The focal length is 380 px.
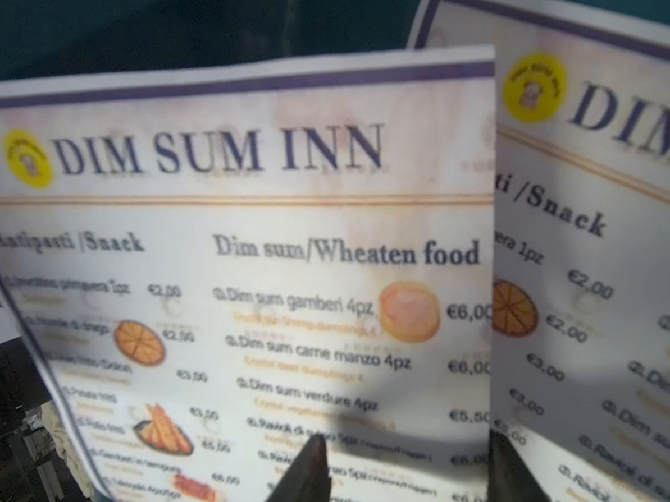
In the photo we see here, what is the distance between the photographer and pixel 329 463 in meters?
0.098

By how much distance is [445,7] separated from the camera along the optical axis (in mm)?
79

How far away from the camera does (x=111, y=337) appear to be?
10.9 cm

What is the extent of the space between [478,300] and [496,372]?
0.132 feet

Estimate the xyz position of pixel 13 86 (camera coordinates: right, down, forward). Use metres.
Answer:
(-0.063, -0.031, 0.088)

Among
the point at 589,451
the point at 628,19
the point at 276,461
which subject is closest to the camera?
the point at 628,19

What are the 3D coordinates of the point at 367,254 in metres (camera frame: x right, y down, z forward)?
(0.007, 0.001, 0.073)

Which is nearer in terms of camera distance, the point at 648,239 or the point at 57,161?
the point at 648,239

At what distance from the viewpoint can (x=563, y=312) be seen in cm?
8.1

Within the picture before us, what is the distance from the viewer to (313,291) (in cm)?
8.1

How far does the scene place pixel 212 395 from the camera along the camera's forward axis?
106mm

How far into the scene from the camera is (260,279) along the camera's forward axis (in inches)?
3.34

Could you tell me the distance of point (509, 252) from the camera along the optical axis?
0.280 feet

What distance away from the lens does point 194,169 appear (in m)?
0.079

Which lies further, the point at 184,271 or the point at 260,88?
the point at 184,271

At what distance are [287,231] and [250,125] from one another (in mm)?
19

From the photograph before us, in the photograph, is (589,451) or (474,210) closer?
(474,210)

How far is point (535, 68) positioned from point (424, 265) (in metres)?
0.044

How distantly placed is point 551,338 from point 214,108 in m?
0.087

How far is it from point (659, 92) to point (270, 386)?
3.91 inches

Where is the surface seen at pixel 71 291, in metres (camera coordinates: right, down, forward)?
(-0.063, 0.009, 0.107)

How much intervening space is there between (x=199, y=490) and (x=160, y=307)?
0.061m

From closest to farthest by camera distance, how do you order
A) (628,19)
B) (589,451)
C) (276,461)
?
(628,19) → (589,451) → (276,461)
